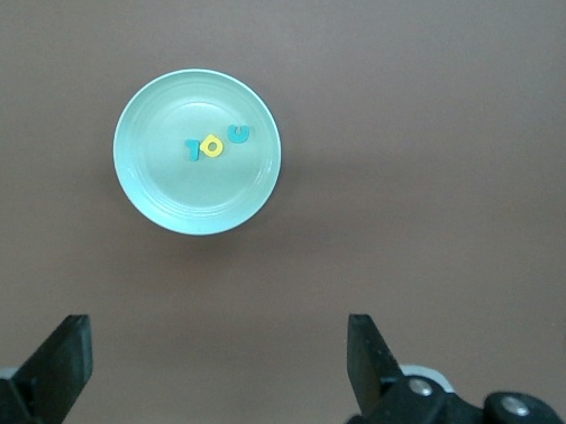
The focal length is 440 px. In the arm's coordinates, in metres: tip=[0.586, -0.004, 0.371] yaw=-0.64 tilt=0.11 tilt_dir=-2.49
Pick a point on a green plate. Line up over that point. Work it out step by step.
Green plate: at (208, 194)
Spot straight below the gripper: (249, 151)
Gap right in the picture ≈ -0.051 m
Gap up in the picture ≈ -0.053 m
Picture right, in the arm's axes = (cos(yaw), sin(yaw)) = (cos(-0.64), sin(-0.64)) = (0.802, -0.597)
Picture up, in the arm's axes = (-sin(yaw), cos(yaw)) = (0.597, 0.802)
Move = gap right · picture right + gap up · picture up = -0.051 · (0.802, -0.597) + (-0.053) · (0.597, 0.802) = (-0.073, -0.012) m
Goal = tip + move = (0.586, -0.004) + (-0.073, -0.012) = (0.513, -0.016) m
Length of the move = √((-0.073)² + (-0.012)²) = 0.074 m
Already lined up (within 0.02 m)? 0.074 ≥ 0.02, so no
